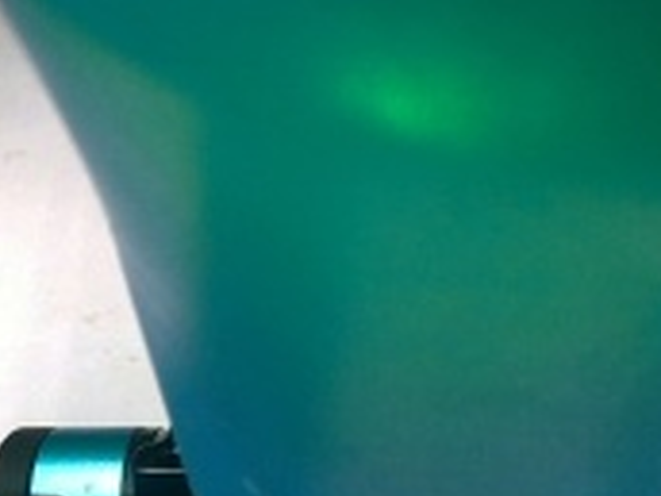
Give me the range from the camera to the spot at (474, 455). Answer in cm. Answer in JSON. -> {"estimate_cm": 5.1}
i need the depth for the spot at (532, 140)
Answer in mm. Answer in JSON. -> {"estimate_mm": 41}
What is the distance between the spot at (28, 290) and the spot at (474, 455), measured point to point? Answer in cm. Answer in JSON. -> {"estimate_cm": 22.7}
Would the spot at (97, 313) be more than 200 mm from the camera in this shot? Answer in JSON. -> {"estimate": true}
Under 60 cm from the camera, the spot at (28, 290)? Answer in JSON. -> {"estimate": true}
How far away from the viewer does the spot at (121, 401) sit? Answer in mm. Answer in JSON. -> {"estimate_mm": 227}
